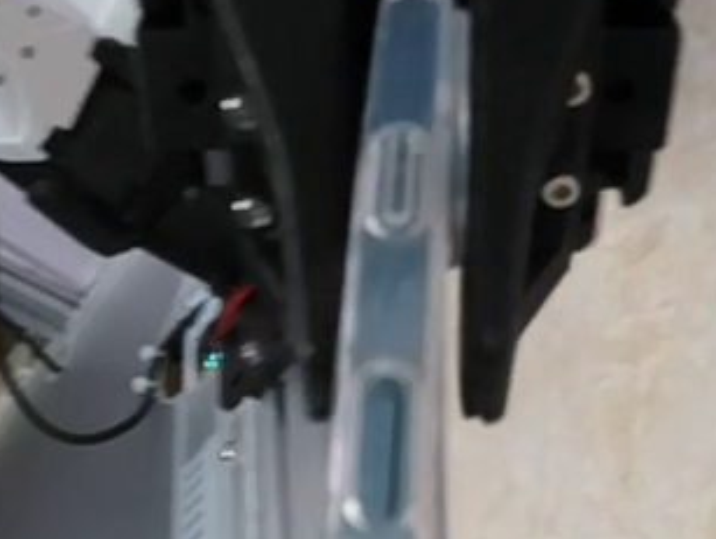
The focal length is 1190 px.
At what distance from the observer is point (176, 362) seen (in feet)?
2.134

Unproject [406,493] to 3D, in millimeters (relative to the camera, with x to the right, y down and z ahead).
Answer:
(4, 20, 106)

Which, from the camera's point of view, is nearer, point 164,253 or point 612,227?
point 612,227

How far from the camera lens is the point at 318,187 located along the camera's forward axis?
0.168 m

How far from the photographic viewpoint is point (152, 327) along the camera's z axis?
0.712 m

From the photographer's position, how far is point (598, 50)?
0.680 ft

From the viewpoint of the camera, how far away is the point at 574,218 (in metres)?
0.224

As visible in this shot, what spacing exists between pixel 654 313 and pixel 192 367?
336mm

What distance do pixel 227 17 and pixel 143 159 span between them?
365mm

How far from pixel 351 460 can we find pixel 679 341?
240 mm

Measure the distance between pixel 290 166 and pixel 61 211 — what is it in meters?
0.389

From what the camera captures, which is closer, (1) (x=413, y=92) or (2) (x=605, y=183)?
(1) (x=413, y=92)

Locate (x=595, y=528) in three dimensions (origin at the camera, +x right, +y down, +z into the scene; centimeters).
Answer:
(6.6, 7.2, 32.3)

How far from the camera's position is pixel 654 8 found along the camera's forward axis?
0.215m

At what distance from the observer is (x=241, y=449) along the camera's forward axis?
0.525 metres

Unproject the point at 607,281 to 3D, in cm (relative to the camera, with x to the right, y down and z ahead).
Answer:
(7.9, 0.3, 37.2)

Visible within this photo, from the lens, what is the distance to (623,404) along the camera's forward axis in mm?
339

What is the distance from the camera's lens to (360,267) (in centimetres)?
13.0

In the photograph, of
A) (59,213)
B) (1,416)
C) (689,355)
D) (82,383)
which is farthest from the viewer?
(1,416)

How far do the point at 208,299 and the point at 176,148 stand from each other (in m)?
0.426

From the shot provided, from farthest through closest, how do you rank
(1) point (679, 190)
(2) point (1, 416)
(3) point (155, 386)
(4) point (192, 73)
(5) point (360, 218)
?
(2) point (1, 416) > (3) point (155, 386) > (1) point (679, 190) > (4) point (192, 73) > (5) point (360, 218)

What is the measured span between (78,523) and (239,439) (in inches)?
7.14

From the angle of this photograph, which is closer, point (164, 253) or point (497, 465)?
point (497, 465)
